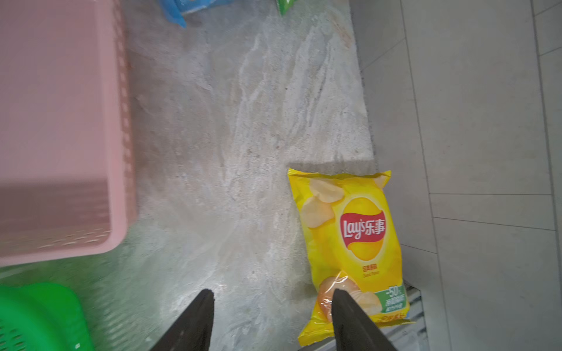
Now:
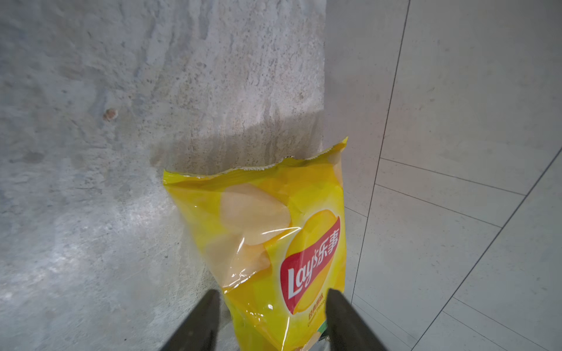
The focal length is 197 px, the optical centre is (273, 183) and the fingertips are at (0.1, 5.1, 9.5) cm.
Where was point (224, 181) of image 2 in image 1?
[313, 173]
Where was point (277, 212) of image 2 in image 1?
[336, 190]
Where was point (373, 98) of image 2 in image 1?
[412, 153]
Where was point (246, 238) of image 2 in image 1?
[321, 197]
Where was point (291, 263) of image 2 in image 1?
[345, 217]
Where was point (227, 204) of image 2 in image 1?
[312, 182]
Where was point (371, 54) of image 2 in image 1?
[403, 130]
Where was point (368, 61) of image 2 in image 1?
[402, 134]
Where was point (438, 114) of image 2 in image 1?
[456, 153]
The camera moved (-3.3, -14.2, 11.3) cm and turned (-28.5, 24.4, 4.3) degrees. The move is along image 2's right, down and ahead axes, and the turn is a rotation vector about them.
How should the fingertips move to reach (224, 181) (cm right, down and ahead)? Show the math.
In image 1: (313, 173)
Lens distortion: small
With the camera's turn undone = (313, 173) rotated by (28.5, -24.4, -4.3) degrees = (220, 60)
Disparity in y = 60 - 181 = -121 px
Pixels from centre = 60 - 183 = -123 px
Depth = (focal length * move down - pixels from centre * move ahead) / disparity = (197 * (-14.2) - (-123) * 11.3) / (-121) = (-2797.4 - (-1389.9)) / (-121) = -1407.5 / (-121) = 11.6 cm
Right of the camera = (x - centre x) * depth / focal length = (224 - 273) * 11.6 / 197 = -2.9 cm
Down from the camera = (y - centre y) * depth / focal length = (181 - 183) * 11.6 / 197 = -0.1 cm
From the fingertips = (right, down, depth) - fingertips = (-2.9, -0.1, 11.6) - (0.1, 5.1, 9.5) = (-3.0, -5.2, 2.1) cm
Would closing now pinch that exact spot? no
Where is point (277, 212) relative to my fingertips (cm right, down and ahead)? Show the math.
In image 1: (336, 190)
Lens distortion: small
With the camera's turn undone = (336, 190) rotated by (28.5, -24.4, -4.3) degrees = (247, 83)
Disparity in y = 83 - 212 = -129 px
Pixels from centre = 83 - 183 = -100 px
Depth = (focal length * move down - pixels from centre * move ahead) / disparity = (197 * (-14.2) - (-100) * 11.3) / (-129) = (-2797.4 - (-1130)) / (-129) = -1667.4 / (-129) = 12.9 cm
Right of the camera = (x - centre x) * depth / focal length = (277 - 273) * 12.9 / 197 = 0.3 cm
Down from the camera = (y - centre y) * depth / focal length = (212 - 183) * 12.9 / 197 = 1.9 cm
From the fingertips = (right, down, depth) - fingertips = (0.3, 1.9, 12.9) - (0.1, 5.1, 9.5) = (0.2, -3.2, 3.4) cm
Would closing now pinch that exact spot? no
